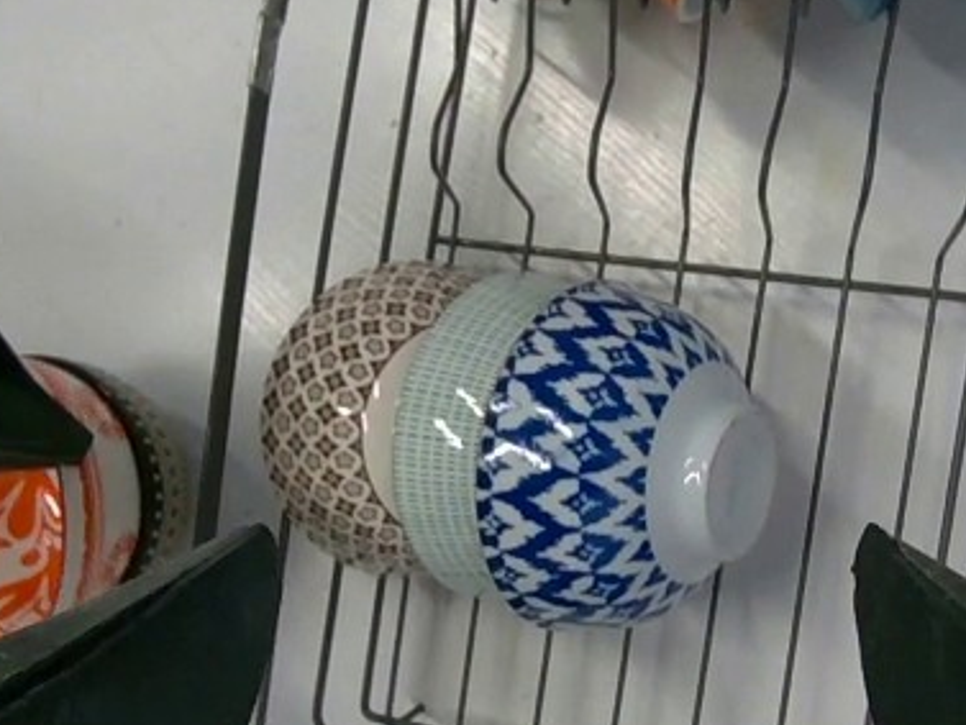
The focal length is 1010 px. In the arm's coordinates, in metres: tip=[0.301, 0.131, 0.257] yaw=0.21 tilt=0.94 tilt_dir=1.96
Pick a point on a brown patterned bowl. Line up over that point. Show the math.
Brown patterned bowl: at (334, 372)
Spot straight below the gripper: (705, 517)
Error right in the picture ~ -0.115 m
Error up in the picture ~ 0.044 m
Picture right, in the arm's axes = (cos(yaw), sin(yaw)) = (cos(0.21), sin(0.21)) = (0.978, 0.208)
Picture up, in the arm's axes = (-sin(yaw), cos(yaw)) = (-0.208, 0.978)
Move = error right * picture right + error up * picture up = -0.115 * (0.978, 0.208) + 0.044 * (-0.208, 0.978) = (-0.122, 0.019) m
Goal = tip + move = (0.301, 0.131) + (-0.122, 0.019) = (0.179, 0.150) m
Length of the move = sqrt((-0.122)**2 + 0.019**2) = 0.123 m
Lined up already (within 0.02 m)? 0.123 >= 0.02, so no
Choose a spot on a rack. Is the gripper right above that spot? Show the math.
Rack: at (818, 180)
Spot straight below the gripper: (705, 517)
Error right in the picture ~ 0.029 m
Error up in the picture ~ 0.124 m
Picture right, in the arm's axes = (cos(yaw), sin(yaw)) = (cos(0.21), sin(0.21)) = (0.978, 0.208)
Picture up, in the arm's axes = (-sin(yaw), cos(yaw)) = (-0.208, 0.978)
Move = error right * picture right + error up * picture up = 0.029 * (0.978, 0.208) + 0.124 * (-0.208, 0.978) = (0.003, 0.127) m
Goal = tip + move = (0.301, 0.131) + (0.003, 0.127) = (0.304, 0.258) m
Length of the move = sqrt(0.003**2 + 0.127**2) = 0.127 m
Lined up (within 0.02 m)? 0.127 >= 0.02, so no
